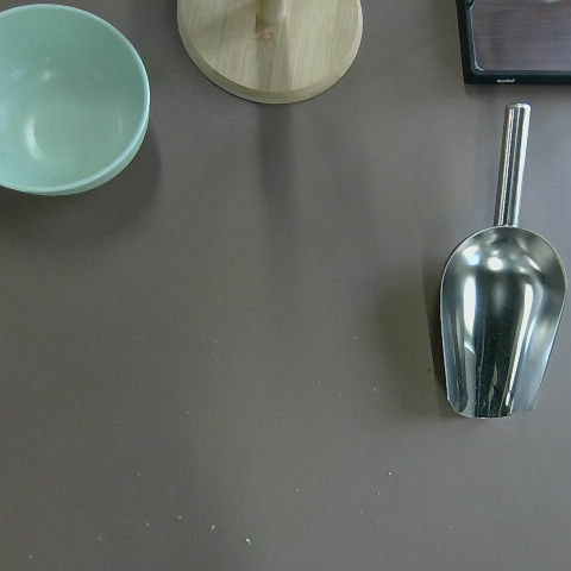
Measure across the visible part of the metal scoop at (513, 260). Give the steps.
Real size ≈ 8.4 cm
Opposite edges: (447, 260), (559, 260)
Apparent size = 559 - 447 = 112 px
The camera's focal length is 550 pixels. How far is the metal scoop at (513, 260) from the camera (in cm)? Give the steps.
Depth = focal length * real size / apparent size = 550 * 8.4 / 112 = 41.2 cm
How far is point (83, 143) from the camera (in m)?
0.41
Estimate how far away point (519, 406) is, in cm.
41.6
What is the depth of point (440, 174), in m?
0.46
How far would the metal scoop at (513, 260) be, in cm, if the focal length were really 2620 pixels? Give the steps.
Depth = focal length * real size / apparent size = 2620 * 8.4 / 112 = 196.5 cm
